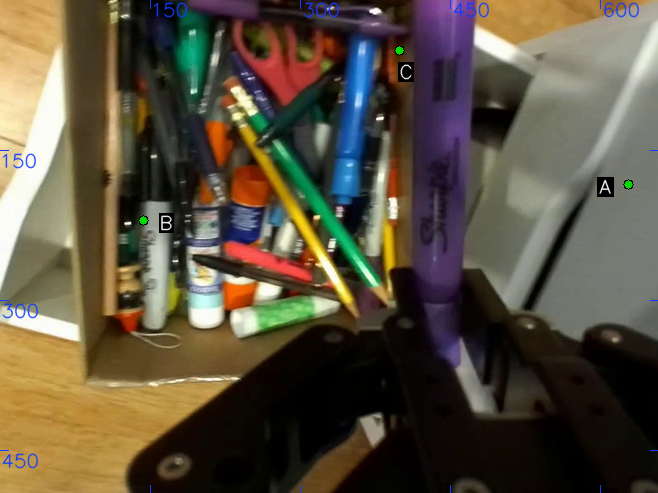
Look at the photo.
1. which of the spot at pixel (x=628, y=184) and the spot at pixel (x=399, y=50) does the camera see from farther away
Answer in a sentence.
Between the spot at pixel (x=628, y=184) and the spot at pixel (x=399, y=50), the one lying at greater depth is the spot at pixel (x=399, y=50).
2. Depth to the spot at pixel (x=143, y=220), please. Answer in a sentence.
The distance from the camera to the spot at pixel (x=143, y=220) is 12.0 in.
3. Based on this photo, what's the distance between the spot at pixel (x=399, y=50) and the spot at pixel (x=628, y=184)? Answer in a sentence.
The distance separating the spot at pixel (x=399, y=50) and the spot at pixel (x=628, y=184) is roughly 6.1 in.
